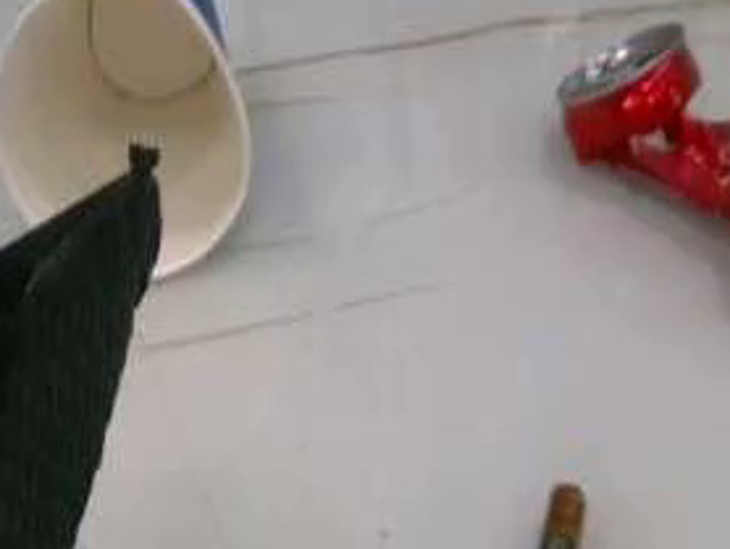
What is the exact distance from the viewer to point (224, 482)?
0.26m

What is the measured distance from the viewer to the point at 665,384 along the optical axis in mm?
267

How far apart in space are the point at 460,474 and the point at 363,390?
0.04 meters

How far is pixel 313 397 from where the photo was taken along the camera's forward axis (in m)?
0.28

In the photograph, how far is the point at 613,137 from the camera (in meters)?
0.33

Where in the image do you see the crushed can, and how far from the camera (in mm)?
(715, 156), 305 mm

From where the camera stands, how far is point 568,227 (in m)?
0.32

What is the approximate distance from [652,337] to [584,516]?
6.8 cm

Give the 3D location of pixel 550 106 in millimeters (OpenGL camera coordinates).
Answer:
(85, 57, -377)

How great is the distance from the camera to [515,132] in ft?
1.20

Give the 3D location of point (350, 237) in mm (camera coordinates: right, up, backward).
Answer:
(-4, 11, -328)

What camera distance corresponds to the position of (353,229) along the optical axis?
0.33 meters

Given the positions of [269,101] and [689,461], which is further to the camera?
[269,101]

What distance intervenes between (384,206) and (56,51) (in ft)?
0.42

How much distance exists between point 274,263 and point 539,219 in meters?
0.10

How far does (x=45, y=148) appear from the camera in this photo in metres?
0.32

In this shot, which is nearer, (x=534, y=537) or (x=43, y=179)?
(x=534, y=537)

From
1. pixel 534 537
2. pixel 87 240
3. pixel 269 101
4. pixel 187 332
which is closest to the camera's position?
pixel 87 240
